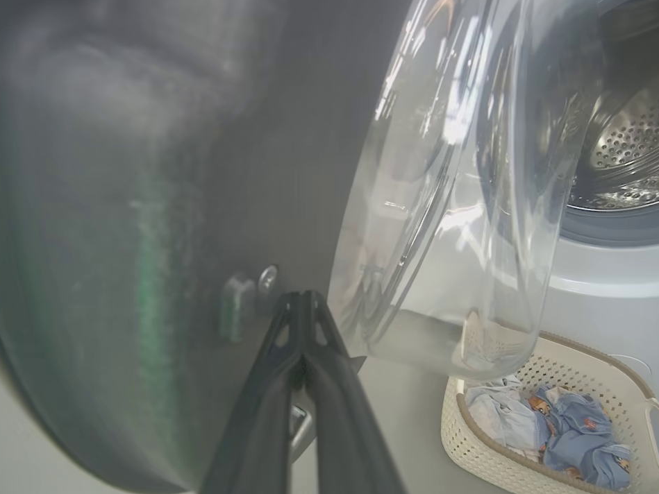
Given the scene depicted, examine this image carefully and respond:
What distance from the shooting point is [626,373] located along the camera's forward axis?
0.530 m

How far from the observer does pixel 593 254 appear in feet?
1.627

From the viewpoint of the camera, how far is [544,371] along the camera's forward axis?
592 millimetres

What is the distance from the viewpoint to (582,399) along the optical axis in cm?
55.4

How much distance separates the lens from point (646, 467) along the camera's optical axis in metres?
0.451

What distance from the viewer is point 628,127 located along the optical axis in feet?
1.362

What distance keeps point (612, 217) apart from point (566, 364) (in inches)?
9.99

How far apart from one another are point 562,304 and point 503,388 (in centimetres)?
16.2

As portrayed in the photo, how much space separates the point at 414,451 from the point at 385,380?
11.7 cm

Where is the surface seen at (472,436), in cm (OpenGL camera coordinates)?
(18.2, -24.2, -44.8)

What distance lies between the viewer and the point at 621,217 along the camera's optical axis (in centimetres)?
46.4

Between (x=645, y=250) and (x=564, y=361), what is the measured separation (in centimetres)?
21.4

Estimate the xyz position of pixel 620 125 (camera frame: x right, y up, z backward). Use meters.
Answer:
(0.354, 0.148, -0.419)

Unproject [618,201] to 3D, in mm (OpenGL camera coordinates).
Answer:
(380, 60, -458)

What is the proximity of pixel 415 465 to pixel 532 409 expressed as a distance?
0.696ft

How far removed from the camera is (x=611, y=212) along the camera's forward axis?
0.467 m

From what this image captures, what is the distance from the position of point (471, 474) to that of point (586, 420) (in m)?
0.196

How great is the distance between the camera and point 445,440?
0.523 meters
